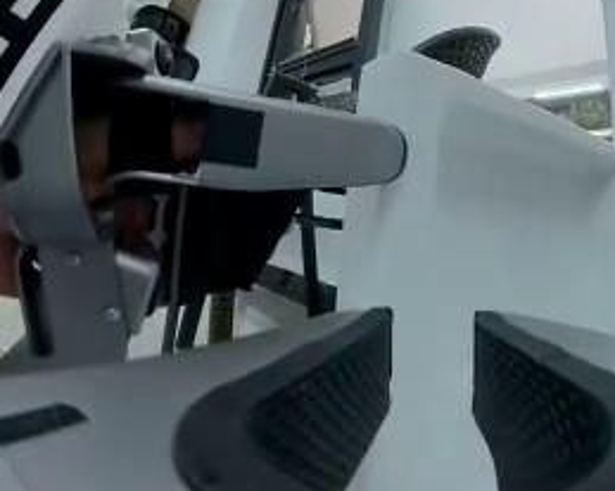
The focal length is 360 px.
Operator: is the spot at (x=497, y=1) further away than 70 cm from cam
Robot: yes
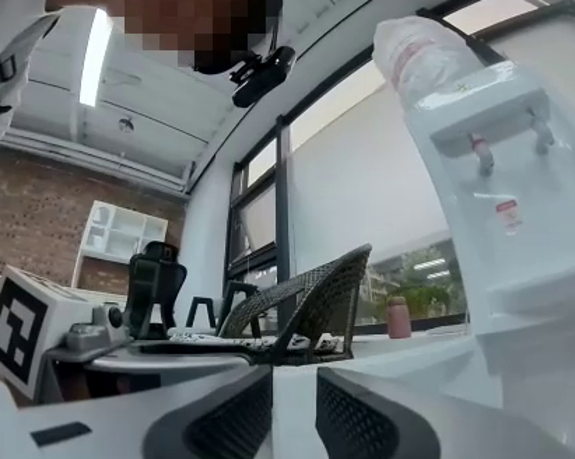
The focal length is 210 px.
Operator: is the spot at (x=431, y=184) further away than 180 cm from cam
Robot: no
